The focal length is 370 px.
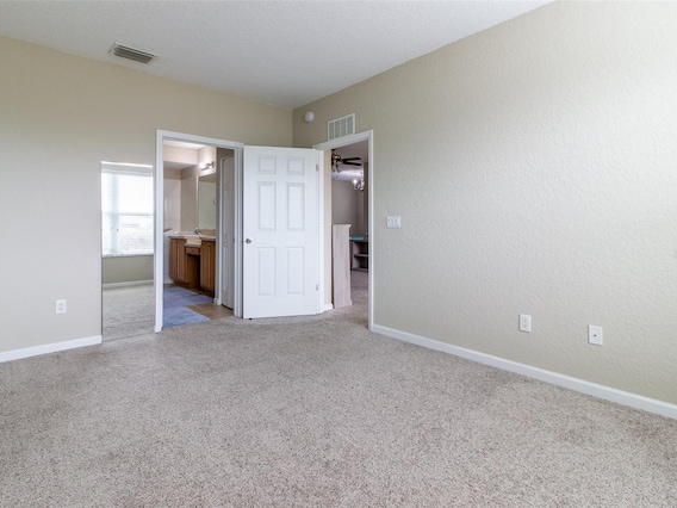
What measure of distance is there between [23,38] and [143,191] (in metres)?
1.44

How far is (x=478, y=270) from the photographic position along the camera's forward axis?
9.62 feet

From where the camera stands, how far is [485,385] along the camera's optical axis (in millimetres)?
2457

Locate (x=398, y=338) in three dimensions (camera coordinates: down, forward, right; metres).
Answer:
(0.81, 3.54, 0.58)

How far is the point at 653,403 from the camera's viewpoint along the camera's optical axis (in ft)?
6.98

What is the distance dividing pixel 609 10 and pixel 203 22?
107 inches

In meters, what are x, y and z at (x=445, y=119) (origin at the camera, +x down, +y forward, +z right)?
(-1.14, 3.11, 0.90)

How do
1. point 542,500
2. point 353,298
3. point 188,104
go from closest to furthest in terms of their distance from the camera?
point 542,500, point 188,104, point 353,298

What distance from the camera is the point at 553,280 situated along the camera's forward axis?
2.53 meters

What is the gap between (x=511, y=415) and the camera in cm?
204

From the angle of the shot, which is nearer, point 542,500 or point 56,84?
point 542,500

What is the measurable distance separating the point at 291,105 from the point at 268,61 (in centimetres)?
127

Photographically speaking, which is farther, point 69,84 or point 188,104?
point 188,104

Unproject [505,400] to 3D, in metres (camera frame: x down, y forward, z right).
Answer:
(0.89, 2.24, 1.02)

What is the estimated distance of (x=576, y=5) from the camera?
93.1 inches

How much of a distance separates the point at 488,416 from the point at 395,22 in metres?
2.75

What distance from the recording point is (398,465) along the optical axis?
5.19 ft

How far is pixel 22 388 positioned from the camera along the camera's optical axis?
2.35 meters

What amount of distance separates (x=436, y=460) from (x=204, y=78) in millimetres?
3926

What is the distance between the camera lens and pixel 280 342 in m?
3.37

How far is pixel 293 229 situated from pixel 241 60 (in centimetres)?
184

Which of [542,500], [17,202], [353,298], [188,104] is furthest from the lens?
[353,298]

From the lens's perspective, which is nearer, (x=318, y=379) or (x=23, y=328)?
(x=318, y=379)
